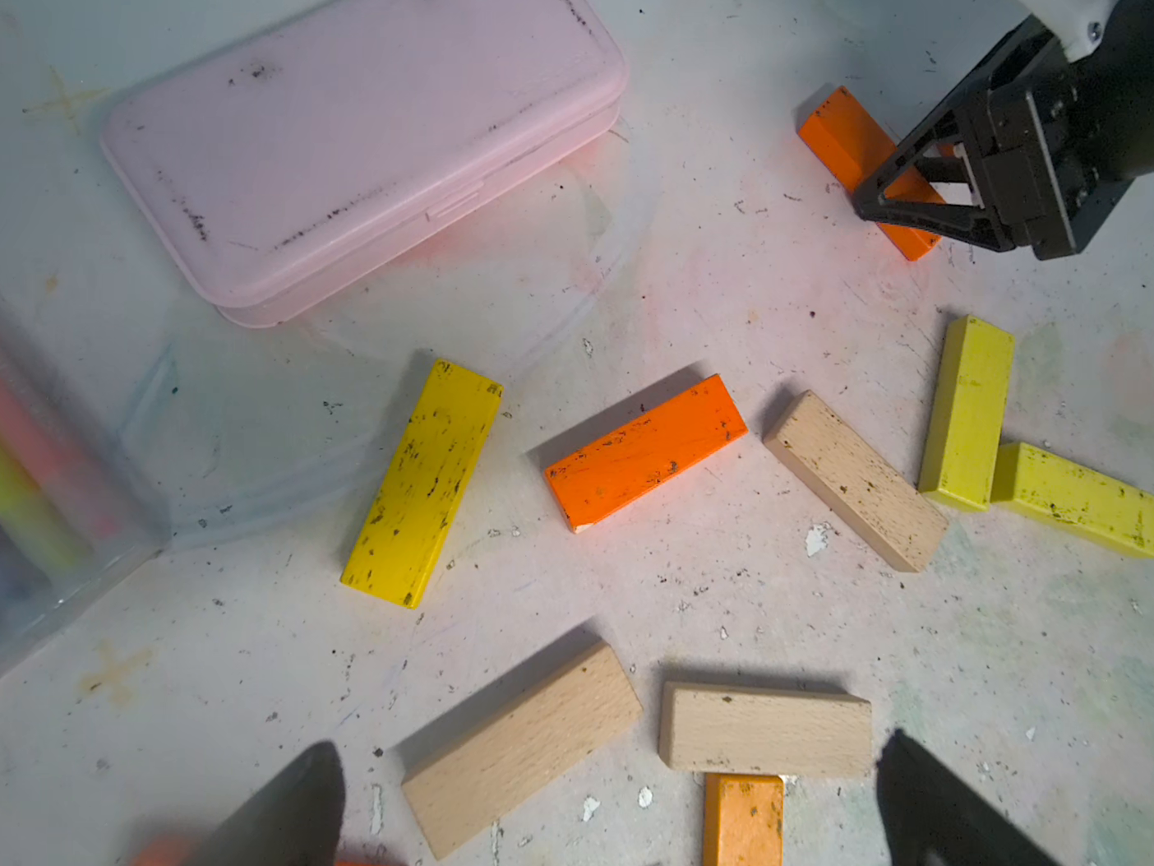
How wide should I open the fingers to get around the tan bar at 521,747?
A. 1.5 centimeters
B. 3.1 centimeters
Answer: B.
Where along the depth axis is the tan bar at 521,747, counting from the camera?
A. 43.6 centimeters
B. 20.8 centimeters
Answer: B.
